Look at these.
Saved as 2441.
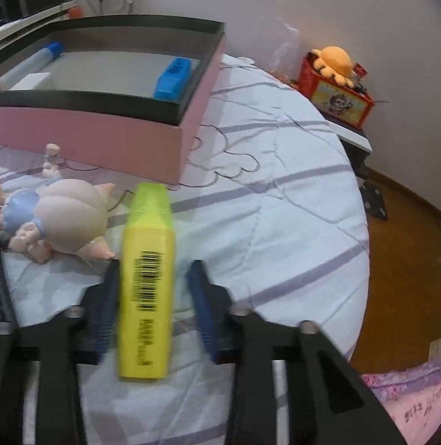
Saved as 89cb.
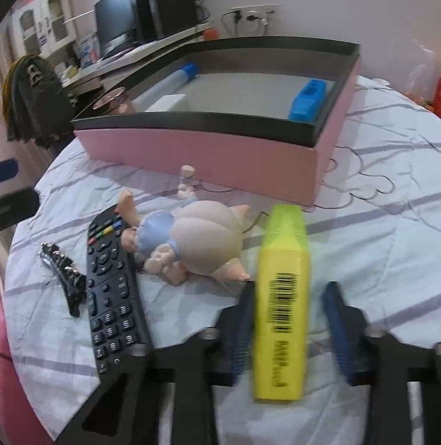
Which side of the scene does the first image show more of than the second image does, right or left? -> right
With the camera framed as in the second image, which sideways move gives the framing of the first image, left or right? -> right
